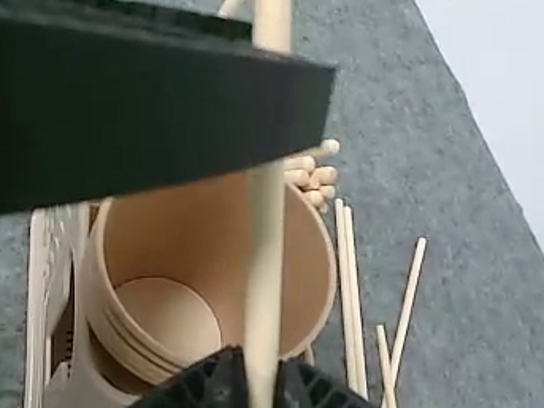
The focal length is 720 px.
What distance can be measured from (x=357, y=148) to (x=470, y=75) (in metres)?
0.161

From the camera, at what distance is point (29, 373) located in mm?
361

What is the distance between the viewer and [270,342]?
0.135 meters

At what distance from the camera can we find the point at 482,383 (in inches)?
19.29

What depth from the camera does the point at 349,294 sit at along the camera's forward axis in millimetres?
477

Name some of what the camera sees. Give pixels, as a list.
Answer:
- beige plastic basket (48, 397)

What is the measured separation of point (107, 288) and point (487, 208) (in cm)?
44.3

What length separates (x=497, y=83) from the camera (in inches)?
24.73

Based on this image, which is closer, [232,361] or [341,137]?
[232,361]

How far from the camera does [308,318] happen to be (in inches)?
9.16

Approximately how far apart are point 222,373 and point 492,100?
0.561 meters

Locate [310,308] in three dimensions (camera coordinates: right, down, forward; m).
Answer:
(0.013, 0.035, 0.237)

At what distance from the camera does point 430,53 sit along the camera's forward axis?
0.655m

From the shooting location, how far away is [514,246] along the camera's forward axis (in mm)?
576

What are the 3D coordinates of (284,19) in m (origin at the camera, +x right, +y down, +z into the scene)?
(0.002, -0.034, 0.134)

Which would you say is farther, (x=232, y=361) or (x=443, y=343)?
(x=443, y=343)

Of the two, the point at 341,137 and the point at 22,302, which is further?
the point at 341,137
